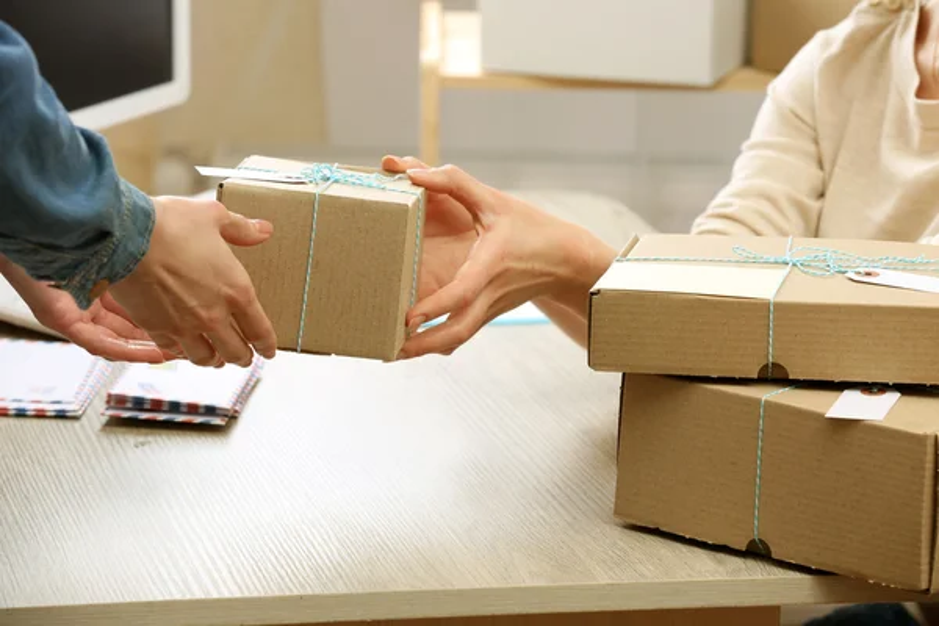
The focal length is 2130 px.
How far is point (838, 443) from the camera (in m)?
1.71
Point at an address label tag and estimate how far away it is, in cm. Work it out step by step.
Pixel: (251, 174)
Endpoints: (196, 169), (305, 180)
Size in the image = sqrt((305 - 196)**2 + (180 - 169)**2) = 110 px
Real size ~ 9.5 cm
Depth = focal length * real size / size in the image = 2130 * 9.5 / 110 = 184.0 cm
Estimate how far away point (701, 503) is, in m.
1.78
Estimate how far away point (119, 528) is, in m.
1.80
